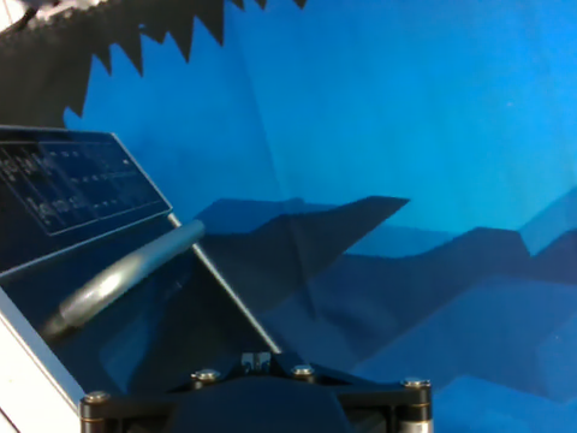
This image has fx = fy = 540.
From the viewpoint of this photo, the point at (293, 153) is 0.430 m away.
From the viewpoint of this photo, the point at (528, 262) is 0.425 m away.
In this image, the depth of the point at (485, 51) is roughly 0.407 m.
